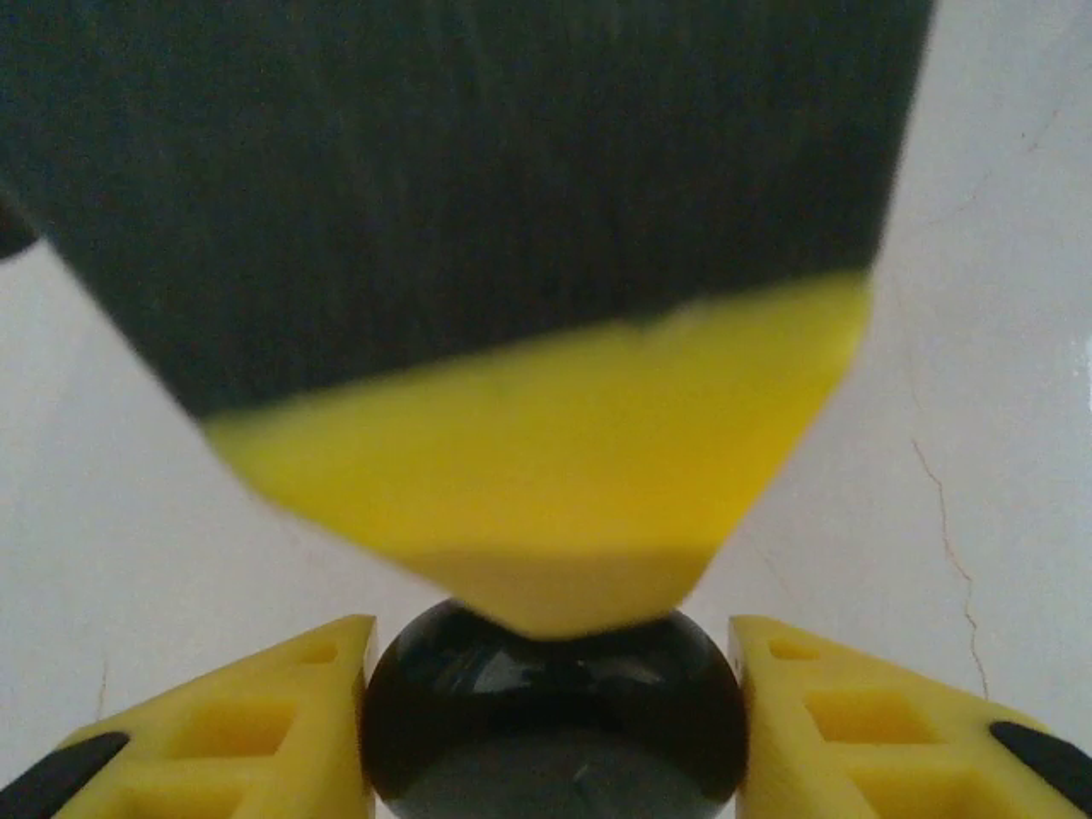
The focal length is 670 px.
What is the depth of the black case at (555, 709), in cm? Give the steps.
True span ≈ 4.3 cm
Endpoints: (364, 709), (743, 709)
Apparent span = 743 - 364 = 379 px
Depth = focal length * true span / apparent span = 670 * 4.3 / 379 = 7.6 cm
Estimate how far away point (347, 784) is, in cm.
6.8
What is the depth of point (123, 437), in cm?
36.0
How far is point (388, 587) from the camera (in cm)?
27.6
